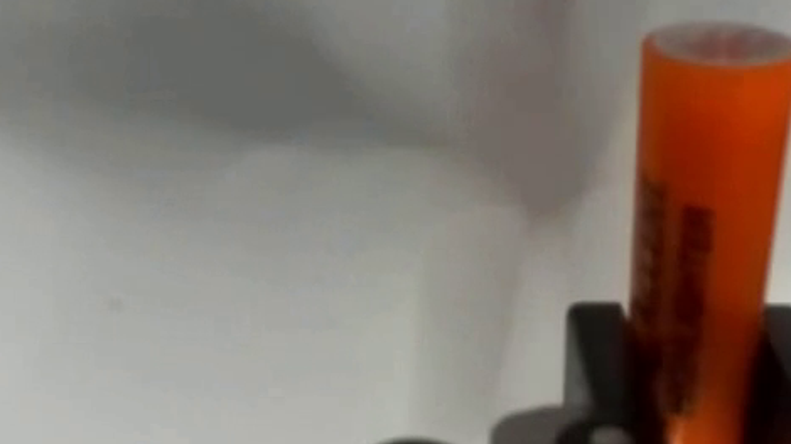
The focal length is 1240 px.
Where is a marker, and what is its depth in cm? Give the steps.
Location: (717, 179)
Edge pixels: (634, 265), (765, 284)
Apparent span = sqrt((765 - 634)^2 + (284 - 265)^2) = 132 px
Real span: about 1.6 cm
Depth = focal length * real span / apparent span = 1240 * 1.6 / 132 = 15.0 cm
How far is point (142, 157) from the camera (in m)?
0.184
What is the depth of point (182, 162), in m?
0.185
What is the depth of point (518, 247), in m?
0.210
